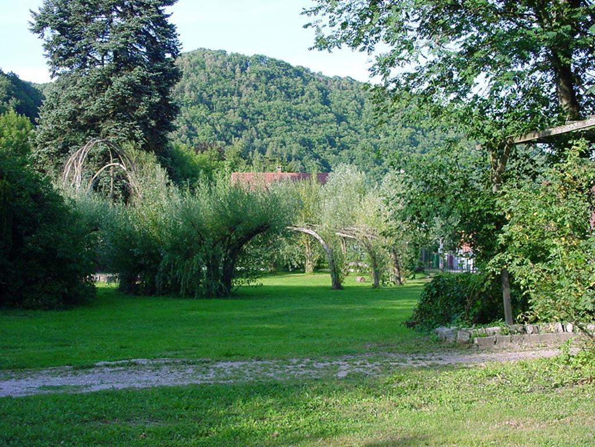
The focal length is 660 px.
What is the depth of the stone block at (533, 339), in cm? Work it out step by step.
Opposite edges: (523, 339), (540, 338)
Physical size ≈ 32.2 cm
Size in the image = √((540 − 523)² + (339 − 338)²) = 17 px
Depth = focal length × physical size ÷ size in the image = 660 × 32.2 ÷ 17 = 1250.1 cm
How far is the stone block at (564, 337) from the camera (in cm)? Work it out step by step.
Opposite edges: (556, 337), (574, 334)
Physical size ≈ 33.9 cm
Size in the image = √((574 − 556)² + (337 − 334)²) = 18 px
Depth = focal length × physical size ÷ size in the image = 660 × 33.9 ÷ 18 = 1243.0 cm
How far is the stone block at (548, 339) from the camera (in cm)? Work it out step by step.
Opposite edges: (539, 337), (557, 337)
Physical size ≈ 33.5 cm
Size in the image = 557 − 539 = 18 px
Depth = focal length × physical size ÷ size in the image = 660 × 33.5 ÷ 18 = 1228.3 cm
